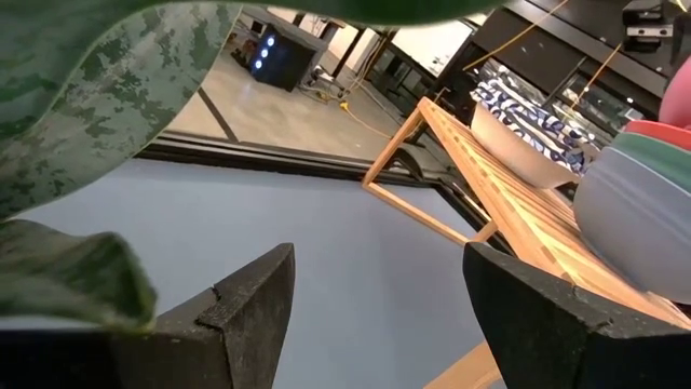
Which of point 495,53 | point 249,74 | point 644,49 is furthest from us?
point 495,53

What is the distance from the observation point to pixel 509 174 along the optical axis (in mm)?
330

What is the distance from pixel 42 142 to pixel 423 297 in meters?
0.37

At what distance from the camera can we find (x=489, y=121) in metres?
0.36

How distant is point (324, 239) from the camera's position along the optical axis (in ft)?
1.18

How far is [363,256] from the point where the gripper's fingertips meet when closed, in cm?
27.2

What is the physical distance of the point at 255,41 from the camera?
217.0 centimetres

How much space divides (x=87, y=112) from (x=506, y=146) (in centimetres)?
34.9

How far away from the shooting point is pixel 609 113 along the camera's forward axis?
2516mm

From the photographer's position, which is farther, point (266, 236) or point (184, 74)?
point (266, 236)

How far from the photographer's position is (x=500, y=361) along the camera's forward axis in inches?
3.41

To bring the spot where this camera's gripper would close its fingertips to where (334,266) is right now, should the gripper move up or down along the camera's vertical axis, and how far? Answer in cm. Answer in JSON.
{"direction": "down", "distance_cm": 4.5}

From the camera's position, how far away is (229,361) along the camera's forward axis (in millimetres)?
60

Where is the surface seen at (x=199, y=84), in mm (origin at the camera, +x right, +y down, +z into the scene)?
(-27, -21, 63)

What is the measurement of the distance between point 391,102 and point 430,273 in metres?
2.97

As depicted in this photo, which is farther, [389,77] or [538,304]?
[389,77]

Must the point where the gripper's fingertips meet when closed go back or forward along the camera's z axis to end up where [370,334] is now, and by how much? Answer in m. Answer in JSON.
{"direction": "forward", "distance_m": 0.177}

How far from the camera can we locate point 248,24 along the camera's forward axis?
2167 mm

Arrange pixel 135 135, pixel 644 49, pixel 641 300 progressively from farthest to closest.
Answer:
1. pixel 644 49
2. pixel 641 300
3. pixel 135 135

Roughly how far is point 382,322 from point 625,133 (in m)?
0.24

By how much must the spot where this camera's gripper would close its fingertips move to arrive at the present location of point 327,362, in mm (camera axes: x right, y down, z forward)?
(-25, 92, 128)

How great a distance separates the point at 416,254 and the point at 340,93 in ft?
8.69

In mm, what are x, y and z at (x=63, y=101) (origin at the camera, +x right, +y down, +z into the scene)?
(-52, -18, 63)

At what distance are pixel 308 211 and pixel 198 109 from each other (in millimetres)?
1378

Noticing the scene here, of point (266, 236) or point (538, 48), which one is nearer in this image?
point (266, 236)

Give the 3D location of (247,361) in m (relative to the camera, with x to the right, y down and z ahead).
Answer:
(-0.020, 0.032, 0.068)

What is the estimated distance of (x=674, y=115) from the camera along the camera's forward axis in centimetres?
33.6
